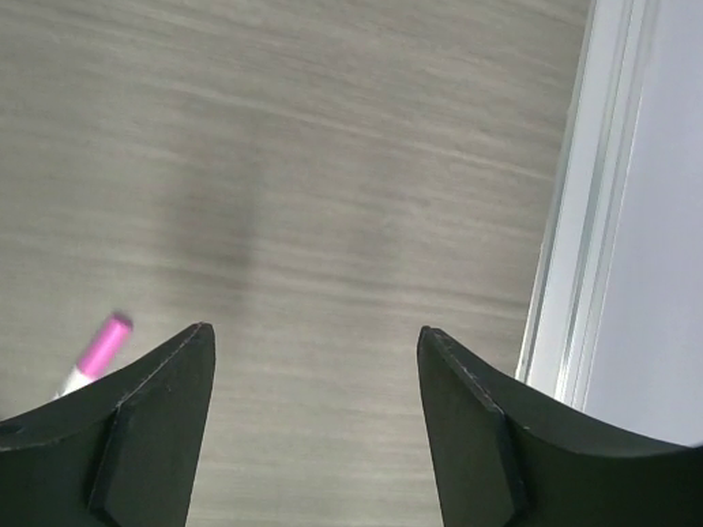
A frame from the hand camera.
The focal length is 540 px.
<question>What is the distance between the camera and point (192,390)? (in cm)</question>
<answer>12 centimeters</answer>
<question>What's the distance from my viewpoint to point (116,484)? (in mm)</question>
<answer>78 millimeters</answer>
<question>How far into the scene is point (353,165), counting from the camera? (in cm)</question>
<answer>30 centimeters</answer>
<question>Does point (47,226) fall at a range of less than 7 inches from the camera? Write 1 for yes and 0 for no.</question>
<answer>0</answer>
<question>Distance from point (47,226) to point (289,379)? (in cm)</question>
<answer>15 centimeters</answer>
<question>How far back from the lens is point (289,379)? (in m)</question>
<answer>0.30 meters</answer>
